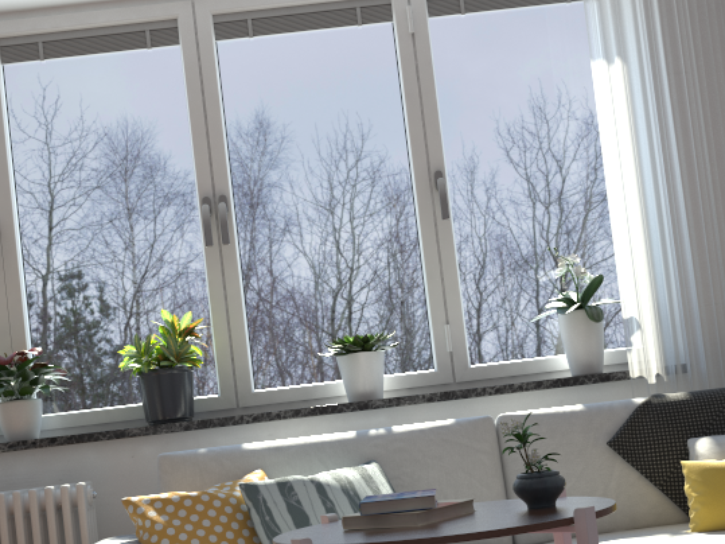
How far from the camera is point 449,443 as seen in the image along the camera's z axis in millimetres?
3555

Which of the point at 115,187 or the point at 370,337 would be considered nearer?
the point at 370,337

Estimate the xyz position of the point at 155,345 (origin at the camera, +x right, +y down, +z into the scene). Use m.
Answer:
(-0.68, 0.24, 3.91)

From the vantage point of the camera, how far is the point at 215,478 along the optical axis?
11.5 feet

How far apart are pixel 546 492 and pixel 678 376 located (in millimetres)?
1933

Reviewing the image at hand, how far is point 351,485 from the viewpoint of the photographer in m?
3.31

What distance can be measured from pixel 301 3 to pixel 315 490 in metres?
1.88

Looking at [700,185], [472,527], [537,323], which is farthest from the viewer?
[537,323]

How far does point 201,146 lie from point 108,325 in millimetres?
709

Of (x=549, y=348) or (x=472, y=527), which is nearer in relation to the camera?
(x=472, y=527)

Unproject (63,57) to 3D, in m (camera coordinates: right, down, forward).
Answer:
(-1.06, -0.76, 4.30)

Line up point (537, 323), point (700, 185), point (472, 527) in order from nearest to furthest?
point (472, 527), point (700, 185), point (537, 323)

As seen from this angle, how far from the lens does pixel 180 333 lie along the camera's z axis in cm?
399

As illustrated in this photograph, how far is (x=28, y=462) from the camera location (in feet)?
12.7

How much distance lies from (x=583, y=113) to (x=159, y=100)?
59.4 inches

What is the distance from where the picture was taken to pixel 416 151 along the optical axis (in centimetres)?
425

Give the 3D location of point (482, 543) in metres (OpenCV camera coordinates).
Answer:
(0.35, 0.80, 3.46)

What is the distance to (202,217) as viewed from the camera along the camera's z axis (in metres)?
4.13

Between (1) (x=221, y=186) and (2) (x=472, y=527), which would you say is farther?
(1) (x=221, y=186)

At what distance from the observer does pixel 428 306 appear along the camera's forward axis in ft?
13.7

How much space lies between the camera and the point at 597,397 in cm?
393

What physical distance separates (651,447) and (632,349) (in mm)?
467

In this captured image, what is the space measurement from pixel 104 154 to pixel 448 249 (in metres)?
1.26
